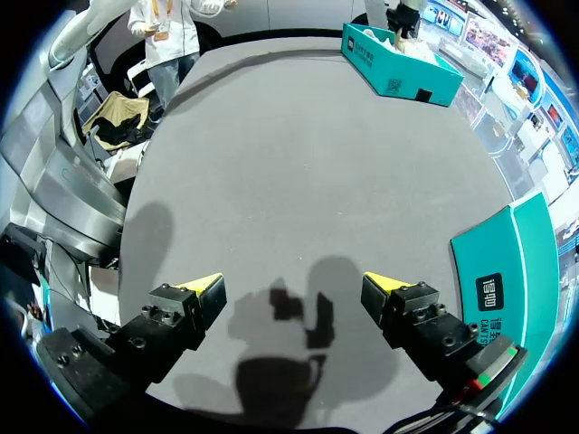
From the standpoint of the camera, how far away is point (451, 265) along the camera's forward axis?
230 mm

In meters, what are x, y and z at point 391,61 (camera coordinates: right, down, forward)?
(0.234, -0.353, 0.314)

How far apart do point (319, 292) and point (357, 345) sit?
9.7cm

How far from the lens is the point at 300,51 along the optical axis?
568 mm

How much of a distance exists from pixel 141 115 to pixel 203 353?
6.105 feet

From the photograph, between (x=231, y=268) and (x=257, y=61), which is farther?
(x=257, y=61)

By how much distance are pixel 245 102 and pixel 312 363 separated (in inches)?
20.79

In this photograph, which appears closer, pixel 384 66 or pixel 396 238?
pixel 396 238

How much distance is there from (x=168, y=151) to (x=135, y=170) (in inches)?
19.71

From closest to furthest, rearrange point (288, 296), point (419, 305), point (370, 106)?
point (419, 305), point (288, 296), point (370, 106)

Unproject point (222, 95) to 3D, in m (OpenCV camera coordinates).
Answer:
(-0.195, -0.307, 0.432)

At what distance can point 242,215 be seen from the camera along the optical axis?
28.3 cm

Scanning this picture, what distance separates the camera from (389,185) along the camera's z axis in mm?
297

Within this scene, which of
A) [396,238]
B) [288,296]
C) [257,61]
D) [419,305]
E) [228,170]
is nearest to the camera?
[419,305]

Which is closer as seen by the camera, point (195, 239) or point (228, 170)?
point (195, 239)

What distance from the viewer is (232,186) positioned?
1.002 ft

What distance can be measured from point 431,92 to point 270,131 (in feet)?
1.616

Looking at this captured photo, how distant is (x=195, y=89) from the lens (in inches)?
18.36

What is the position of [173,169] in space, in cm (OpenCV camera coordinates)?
(-24.4, -7.8, 32.9)

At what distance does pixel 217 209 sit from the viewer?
0.947 feet

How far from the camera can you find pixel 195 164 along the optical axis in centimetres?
33.1

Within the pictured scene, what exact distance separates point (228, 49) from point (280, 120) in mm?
700

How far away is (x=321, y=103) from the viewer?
394 millimetres
